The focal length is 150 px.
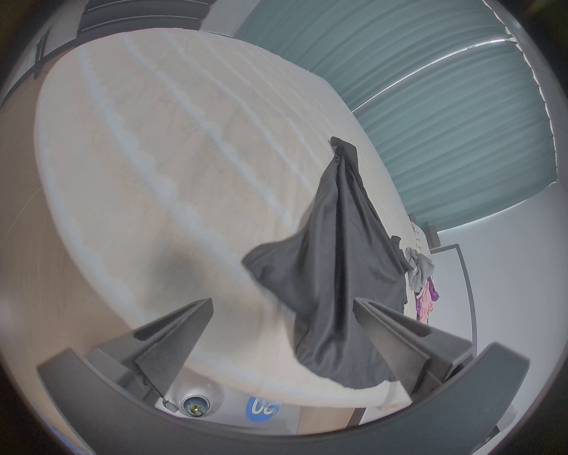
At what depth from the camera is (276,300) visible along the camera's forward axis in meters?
0.13

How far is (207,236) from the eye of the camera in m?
0.11

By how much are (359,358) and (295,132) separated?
15.57 inches

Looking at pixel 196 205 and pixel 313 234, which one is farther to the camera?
pixel 313 234

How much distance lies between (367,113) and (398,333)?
1.70 m

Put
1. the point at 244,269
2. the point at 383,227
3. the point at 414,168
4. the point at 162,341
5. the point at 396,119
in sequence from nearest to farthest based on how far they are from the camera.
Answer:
the point at 162,341 < the point at 244,269 < the point at 383,227 < the point at 396,119 < the point at 414,168

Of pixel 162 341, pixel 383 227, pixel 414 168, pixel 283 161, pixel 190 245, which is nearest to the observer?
pixel 162 341

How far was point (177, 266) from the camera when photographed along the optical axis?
0.303 ft

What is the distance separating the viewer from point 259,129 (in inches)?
7.11

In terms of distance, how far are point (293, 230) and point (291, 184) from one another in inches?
2.44

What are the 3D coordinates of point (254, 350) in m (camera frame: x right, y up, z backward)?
(-0.025, -0.103, -0.106)

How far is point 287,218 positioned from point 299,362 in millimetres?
155

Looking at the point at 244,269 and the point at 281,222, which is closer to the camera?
the point at 244,269

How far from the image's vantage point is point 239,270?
0.399 feet

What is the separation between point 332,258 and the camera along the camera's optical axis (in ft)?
0.63

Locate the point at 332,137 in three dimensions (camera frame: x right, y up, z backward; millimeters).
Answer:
(115, 210, -318)

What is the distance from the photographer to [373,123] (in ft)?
3.73

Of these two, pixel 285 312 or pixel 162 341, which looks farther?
pixel 285 312

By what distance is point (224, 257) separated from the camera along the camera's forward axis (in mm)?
116

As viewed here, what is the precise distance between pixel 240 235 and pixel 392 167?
1759 millimetres

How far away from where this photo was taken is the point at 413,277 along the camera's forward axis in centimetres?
53.5

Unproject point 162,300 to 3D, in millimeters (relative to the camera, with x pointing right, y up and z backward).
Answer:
(-82, -49, -80)

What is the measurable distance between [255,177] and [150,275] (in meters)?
0.13
